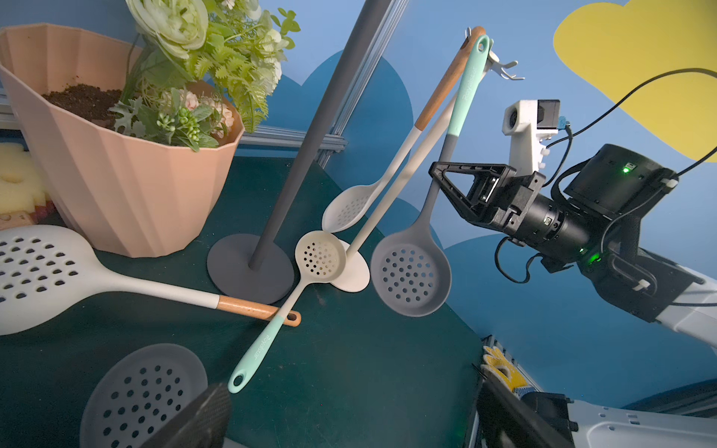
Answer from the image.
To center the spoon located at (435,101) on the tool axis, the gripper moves 4.2 in right and 3.7 in up.
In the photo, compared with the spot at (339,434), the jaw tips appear higher.
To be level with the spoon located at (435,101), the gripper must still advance 12.2 in.
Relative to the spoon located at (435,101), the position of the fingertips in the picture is lower.
